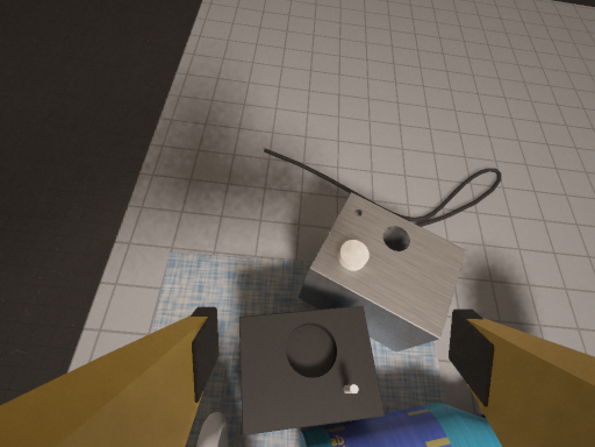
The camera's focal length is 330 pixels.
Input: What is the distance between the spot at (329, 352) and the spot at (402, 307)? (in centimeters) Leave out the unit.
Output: 5
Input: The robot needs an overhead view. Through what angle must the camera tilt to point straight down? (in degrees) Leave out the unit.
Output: 28
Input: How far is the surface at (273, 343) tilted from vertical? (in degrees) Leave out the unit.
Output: 90
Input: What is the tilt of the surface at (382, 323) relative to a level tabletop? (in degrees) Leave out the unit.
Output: 90
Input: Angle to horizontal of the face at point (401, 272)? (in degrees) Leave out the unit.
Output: 0
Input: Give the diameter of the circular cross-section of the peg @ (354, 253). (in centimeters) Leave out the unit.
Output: 2
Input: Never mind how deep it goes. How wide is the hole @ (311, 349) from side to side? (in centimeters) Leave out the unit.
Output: 3
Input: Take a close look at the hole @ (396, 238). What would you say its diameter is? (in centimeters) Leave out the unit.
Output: 2
